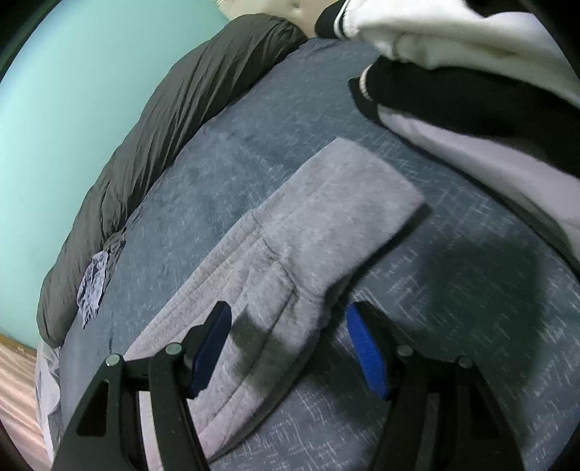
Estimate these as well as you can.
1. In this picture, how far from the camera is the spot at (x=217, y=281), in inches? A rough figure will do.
7in
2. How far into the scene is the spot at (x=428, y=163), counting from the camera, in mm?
132mm
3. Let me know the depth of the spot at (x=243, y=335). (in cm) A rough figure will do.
12cm
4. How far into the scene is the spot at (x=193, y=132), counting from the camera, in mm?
512mm
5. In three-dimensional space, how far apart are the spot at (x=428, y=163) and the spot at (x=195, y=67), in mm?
651mm
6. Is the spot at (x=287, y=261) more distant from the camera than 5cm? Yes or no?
yes
